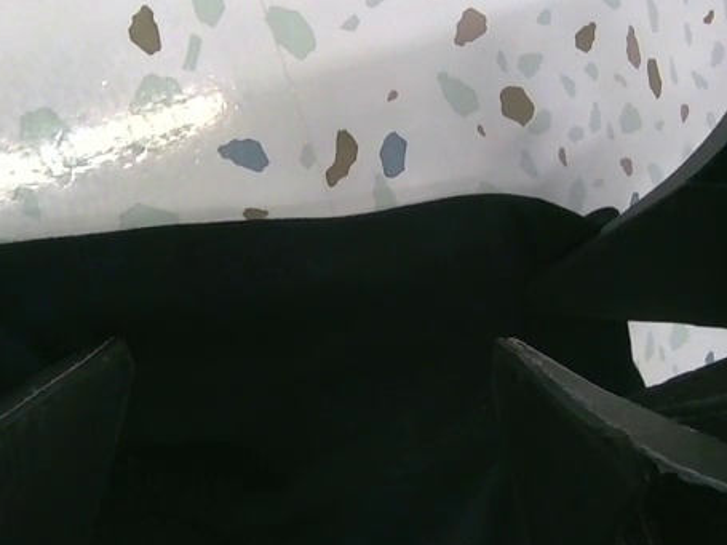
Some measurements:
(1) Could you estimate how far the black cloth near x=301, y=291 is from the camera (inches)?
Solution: 7.1
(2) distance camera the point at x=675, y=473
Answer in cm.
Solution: 7.3
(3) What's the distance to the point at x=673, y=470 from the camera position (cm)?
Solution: 7.4
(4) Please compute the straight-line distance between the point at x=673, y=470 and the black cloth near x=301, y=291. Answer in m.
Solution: 0.120
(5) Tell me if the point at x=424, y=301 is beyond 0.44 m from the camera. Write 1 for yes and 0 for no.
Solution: 0
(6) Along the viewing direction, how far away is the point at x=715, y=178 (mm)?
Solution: 214
